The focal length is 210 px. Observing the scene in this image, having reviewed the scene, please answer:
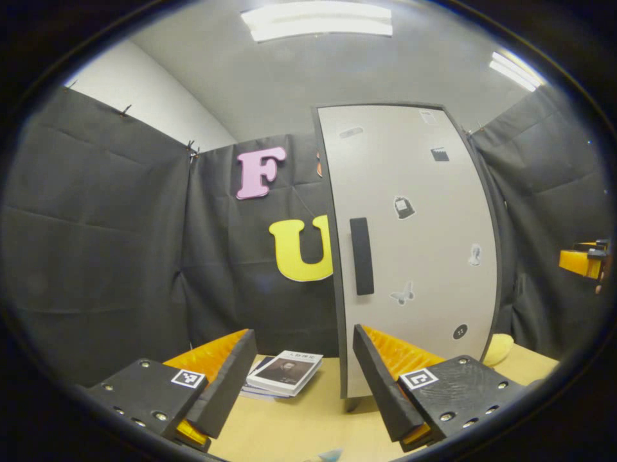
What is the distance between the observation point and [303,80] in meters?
1.655

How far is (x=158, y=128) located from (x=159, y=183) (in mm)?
840

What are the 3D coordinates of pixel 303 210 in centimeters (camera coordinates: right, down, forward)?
(-2.6, -11.0, 98.0)

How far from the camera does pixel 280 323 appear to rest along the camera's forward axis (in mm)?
865

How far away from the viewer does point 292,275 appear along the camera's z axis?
2.921 feet

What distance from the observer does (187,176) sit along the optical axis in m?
1.091

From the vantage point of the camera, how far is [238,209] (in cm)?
101.9

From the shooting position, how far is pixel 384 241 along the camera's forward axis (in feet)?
1.262

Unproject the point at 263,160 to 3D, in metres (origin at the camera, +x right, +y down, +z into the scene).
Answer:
(-0.254, -0.464, 1.095)

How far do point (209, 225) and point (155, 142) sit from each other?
0.685 meters

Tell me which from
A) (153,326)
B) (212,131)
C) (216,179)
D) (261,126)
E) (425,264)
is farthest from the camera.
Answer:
(261,126)

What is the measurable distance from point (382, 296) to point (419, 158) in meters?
0.360

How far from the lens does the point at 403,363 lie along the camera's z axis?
8.1 cm

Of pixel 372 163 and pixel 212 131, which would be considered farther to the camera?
pixel 212 131

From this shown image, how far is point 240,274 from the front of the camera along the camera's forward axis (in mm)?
935

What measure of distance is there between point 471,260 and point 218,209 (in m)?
1.103

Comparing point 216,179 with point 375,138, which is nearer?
point 375,138

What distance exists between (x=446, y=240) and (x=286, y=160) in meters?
0.946

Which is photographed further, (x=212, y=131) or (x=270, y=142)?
(x=212, y=131)

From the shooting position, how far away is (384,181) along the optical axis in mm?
409

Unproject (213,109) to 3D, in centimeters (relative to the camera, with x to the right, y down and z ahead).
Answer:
(-117.5, -173.1, 192.8)

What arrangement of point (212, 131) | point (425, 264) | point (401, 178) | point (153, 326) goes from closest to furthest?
point (425, 264) < point (401, 178) < point (153, 326) < point (212, 131)

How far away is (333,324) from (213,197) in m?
0.970
